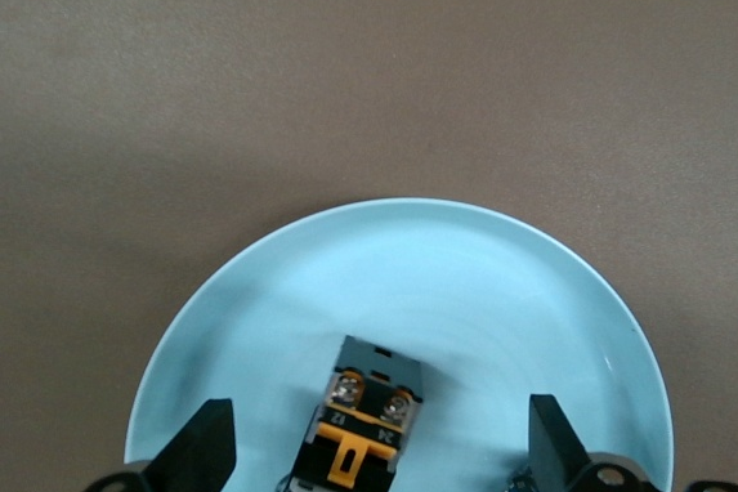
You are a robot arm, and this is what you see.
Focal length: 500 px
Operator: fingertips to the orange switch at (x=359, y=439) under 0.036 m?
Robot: yes
